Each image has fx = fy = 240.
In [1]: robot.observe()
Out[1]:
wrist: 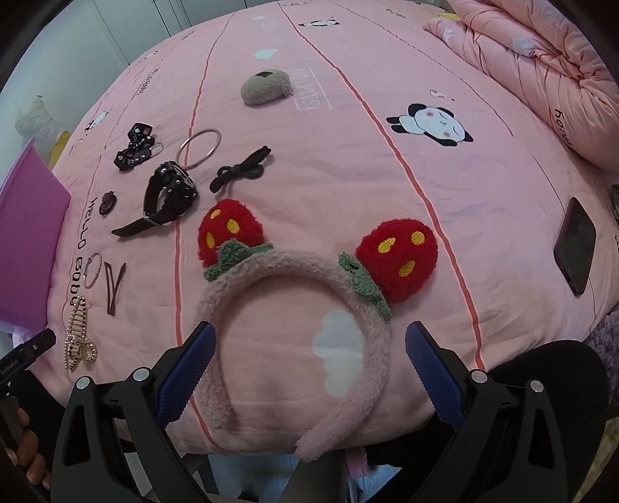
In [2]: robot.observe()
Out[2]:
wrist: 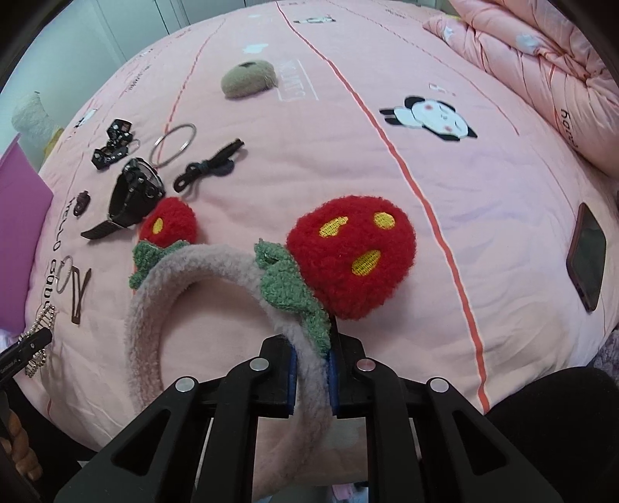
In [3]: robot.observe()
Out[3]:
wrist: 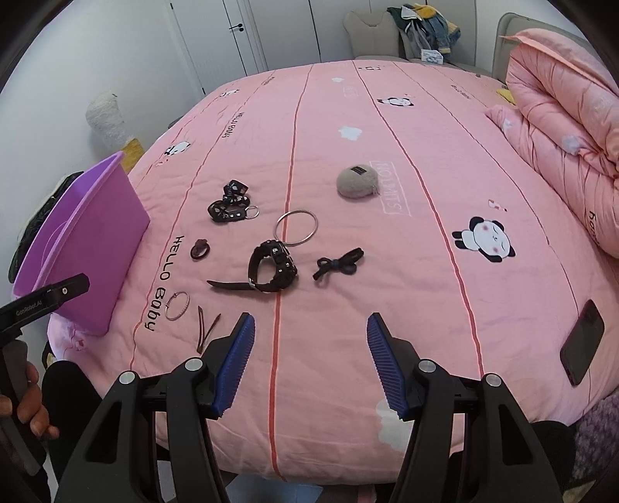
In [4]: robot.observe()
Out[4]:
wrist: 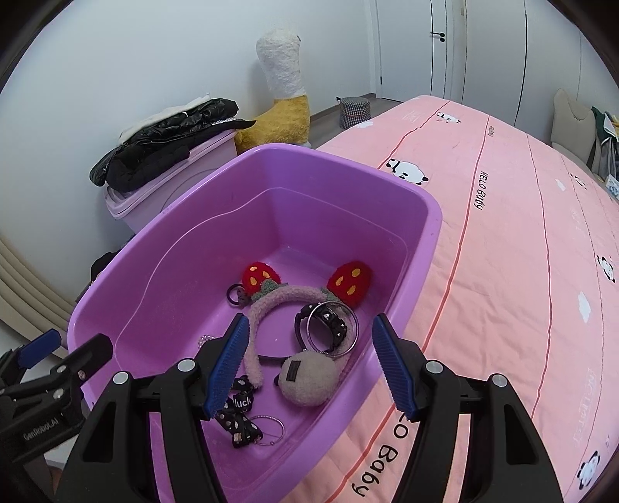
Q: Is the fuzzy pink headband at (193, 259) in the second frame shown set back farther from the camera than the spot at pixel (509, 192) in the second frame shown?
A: No.
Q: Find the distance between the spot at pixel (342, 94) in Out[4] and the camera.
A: Roughly 209.9cm.
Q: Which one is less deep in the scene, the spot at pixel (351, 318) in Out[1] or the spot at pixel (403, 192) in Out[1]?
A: The spot at pixel (351, 318) in Out[1].
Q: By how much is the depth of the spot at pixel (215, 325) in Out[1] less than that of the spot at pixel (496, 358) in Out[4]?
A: 8.9cm.
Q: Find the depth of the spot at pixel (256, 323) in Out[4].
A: Roughly 31.9cm.
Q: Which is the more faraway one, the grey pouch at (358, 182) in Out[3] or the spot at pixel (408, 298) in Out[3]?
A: The grey pouch at (358, 182) in Out[3].
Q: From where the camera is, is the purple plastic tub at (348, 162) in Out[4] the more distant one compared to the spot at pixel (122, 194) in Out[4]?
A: No.
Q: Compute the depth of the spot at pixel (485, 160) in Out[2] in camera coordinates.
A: Roughly 18.8cm.
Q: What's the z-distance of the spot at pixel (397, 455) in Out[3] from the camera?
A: Roughly 18.2cm.
